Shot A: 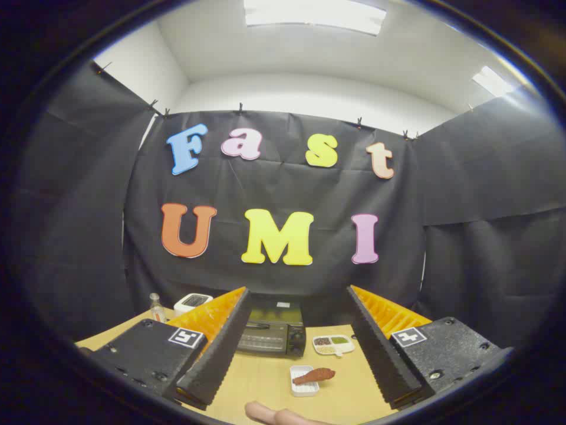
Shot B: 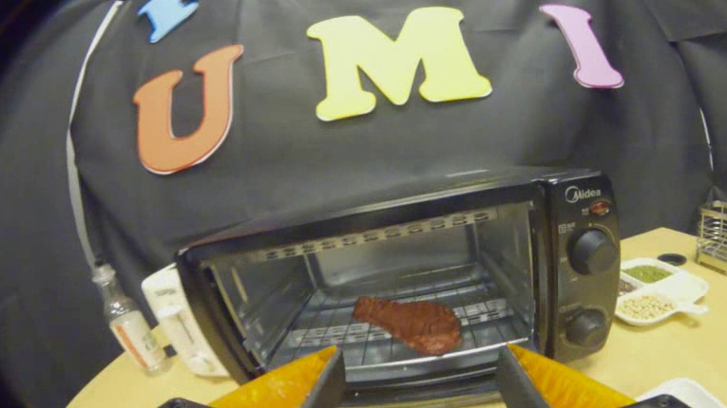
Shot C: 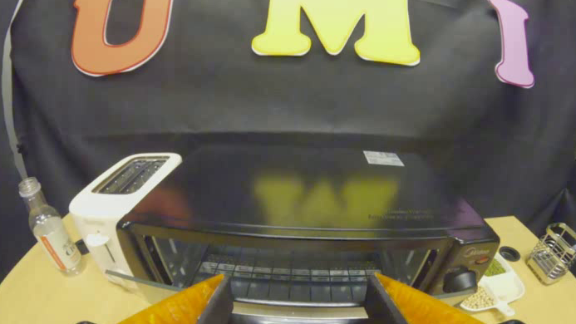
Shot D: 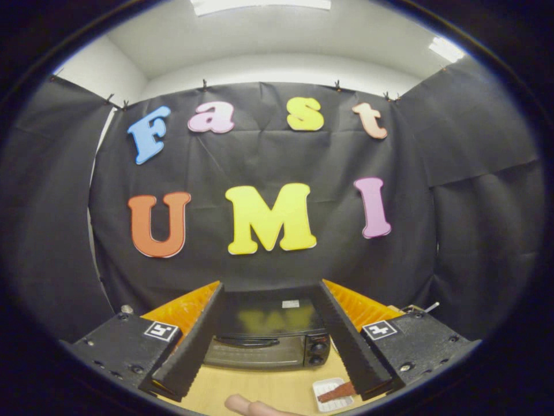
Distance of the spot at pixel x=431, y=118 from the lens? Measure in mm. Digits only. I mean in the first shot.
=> 1140
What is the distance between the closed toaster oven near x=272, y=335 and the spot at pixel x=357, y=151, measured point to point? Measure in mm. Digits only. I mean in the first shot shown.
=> 1169
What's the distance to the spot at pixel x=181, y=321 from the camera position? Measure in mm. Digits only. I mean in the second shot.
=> 277
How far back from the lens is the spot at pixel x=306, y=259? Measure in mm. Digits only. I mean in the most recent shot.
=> 694
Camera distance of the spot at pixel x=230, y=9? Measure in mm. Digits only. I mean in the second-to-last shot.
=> 454
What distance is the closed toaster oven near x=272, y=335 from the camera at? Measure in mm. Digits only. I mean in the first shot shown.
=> 547
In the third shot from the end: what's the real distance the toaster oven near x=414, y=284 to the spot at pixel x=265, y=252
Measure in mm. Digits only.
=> 230
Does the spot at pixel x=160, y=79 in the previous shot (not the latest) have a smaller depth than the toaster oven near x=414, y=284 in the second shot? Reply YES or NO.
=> NO
